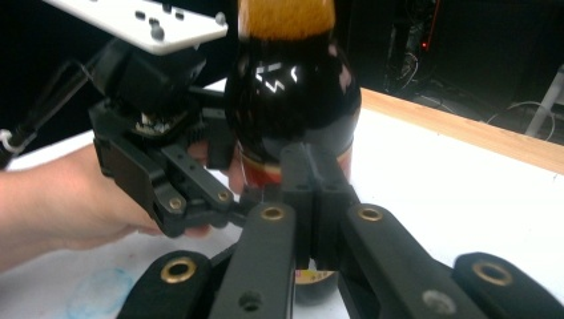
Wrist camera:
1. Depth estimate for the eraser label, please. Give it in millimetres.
I don't see any eraser label in this image.
